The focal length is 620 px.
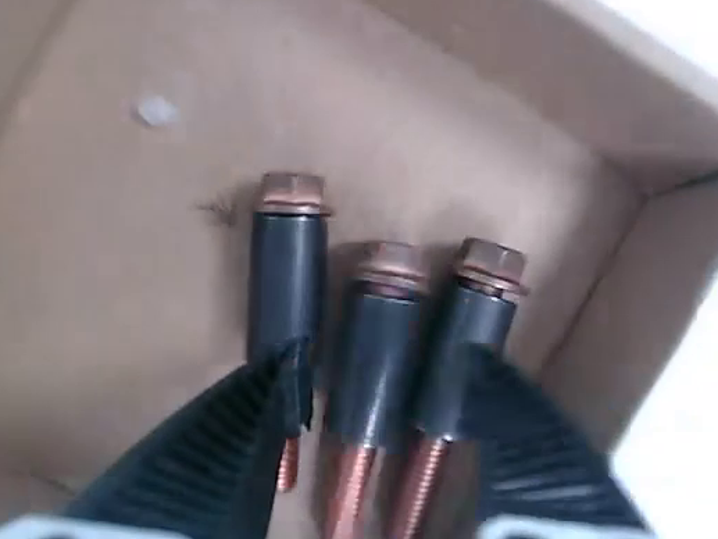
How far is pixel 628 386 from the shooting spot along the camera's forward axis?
141 millimetres

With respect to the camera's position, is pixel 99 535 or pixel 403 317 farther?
pixel 403 317

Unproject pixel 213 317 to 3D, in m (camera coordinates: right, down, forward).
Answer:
(-0.040, 0.013, 0.170)

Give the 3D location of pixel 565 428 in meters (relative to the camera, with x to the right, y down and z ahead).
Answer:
(0.034, 0.026, 0.104)

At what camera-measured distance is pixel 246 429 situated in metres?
0.103

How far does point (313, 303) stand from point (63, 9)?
0.100 metres

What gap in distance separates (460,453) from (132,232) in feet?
0.351

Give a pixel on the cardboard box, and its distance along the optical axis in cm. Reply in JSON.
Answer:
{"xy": [65, 199], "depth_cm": 16.6}

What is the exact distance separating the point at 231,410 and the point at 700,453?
13.6 cm

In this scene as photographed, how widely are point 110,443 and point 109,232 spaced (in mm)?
56

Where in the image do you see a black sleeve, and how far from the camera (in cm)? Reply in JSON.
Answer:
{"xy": [284, 270], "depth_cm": 15.2}

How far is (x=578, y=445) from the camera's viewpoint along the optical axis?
0.099 m

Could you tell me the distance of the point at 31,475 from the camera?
0.166 metres

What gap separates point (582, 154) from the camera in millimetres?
173

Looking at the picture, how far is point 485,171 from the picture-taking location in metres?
0.173

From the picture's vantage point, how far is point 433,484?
161 mm

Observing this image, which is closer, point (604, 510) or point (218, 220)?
point (604, 510)

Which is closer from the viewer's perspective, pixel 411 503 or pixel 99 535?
pixel 99 535

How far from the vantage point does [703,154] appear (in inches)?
5.75
